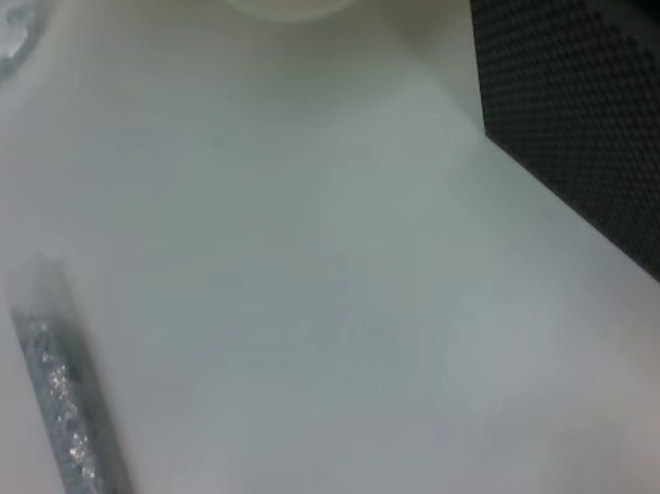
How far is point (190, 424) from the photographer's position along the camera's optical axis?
9.21 inches

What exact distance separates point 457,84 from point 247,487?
4.61 inches

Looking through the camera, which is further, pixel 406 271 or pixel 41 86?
pixel 41 86

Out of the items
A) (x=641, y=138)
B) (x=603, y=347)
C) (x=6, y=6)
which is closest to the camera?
(x=641, y=138)

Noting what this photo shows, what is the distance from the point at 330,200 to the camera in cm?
24.2

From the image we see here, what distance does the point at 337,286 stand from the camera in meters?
0.235

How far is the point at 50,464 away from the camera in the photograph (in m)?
0.239

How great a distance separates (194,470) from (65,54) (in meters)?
0.127

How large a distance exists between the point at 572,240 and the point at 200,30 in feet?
0.398

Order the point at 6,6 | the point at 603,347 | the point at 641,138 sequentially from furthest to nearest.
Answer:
the point at 6,6 → the point at 603,347 → the point at 641,138

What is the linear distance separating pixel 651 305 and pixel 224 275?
0.353 ft

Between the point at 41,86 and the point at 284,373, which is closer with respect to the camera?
the point at 284,373

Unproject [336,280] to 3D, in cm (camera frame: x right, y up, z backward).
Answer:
(0.2, -0.9, -23.6)

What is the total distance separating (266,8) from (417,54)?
0.059 m

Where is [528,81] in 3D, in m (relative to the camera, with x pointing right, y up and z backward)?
(0.040, 0.033, -0.182)

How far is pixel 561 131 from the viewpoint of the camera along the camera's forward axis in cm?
18.9

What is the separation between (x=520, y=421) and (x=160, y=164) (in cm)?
11.9

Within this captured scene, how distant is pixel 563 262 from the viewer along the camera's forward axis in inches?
8.86

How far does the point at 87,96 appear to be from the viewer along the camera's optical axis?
26.5 cm

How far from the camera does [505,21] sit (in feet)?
0.545

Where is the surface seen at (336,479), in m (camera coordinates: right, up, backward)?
(0.002, -0.056, -0.223)

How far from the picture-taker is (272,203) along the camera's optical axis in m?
0.245
